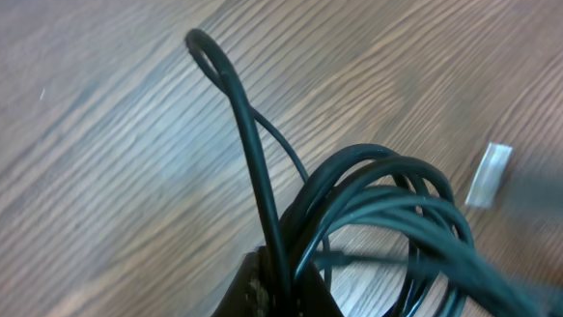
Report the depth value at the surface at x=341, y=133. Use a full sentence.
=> The surface at x=341, y=133 lies at roughly 30.9 cm from the camera.
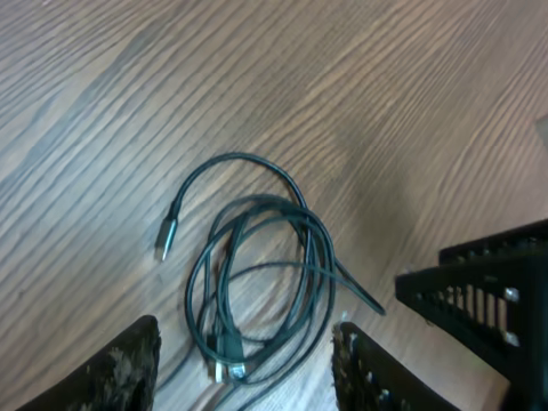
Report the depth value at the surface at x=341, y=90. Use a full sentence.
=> The surface at x=341, y=90 lies at roughly 34.8 cm from the camera.
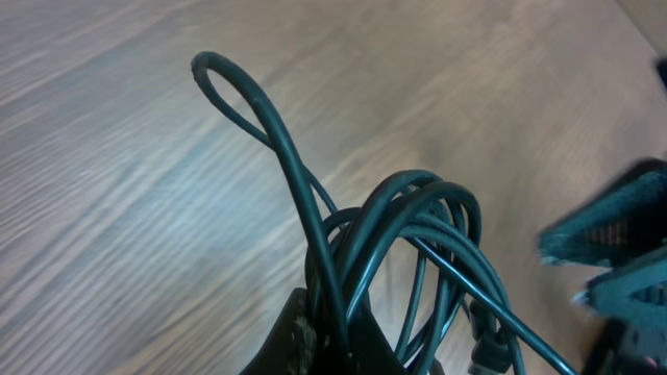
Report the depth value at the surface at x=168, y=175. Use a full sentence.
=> The surface at x=168, y=175 lies at roughly 29.3 cm from the camera.
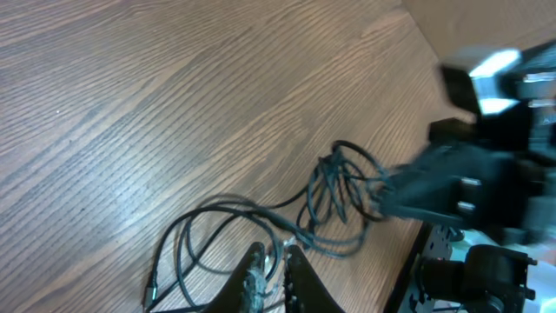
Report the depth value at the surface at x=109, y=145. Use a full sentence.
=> The surface at x=109, y=145 lies at roughly 31.0 cm from the camera.
